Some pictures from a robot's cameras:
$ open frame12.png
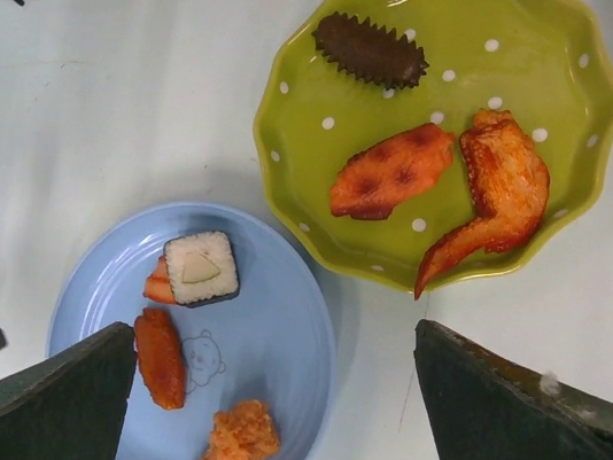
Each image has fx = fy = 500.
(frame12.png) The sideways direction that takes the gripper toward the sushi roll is left.
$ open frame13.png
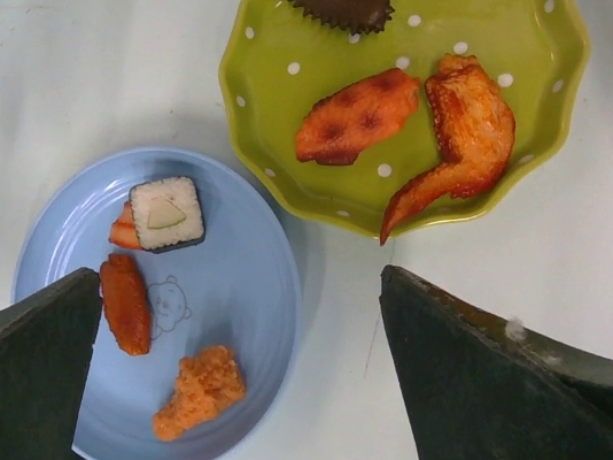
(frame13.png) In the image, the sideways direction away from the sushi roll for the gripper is right.
